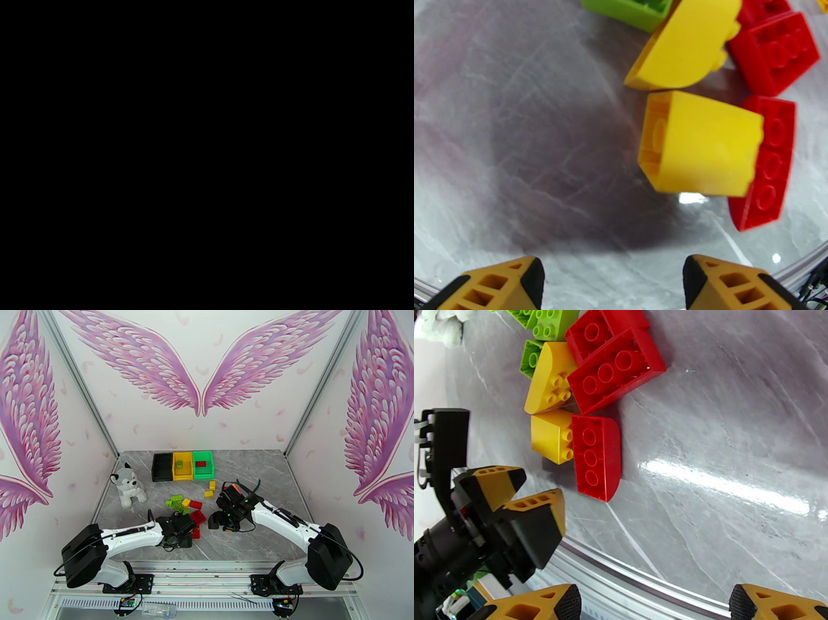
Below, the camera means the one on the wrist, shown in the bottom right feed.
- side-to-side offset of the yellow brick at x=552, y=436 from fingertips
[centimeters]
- Close to 8 centimeters left.
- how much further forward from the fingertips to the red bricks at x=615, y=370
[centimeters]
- About 10 centimeters along the axis.
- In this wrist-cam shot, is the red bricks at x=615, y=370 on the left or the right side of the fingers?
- Looks like left.
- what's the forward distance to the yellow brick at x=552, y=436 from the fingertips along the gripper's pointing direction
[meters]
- Still 0.11 meters.
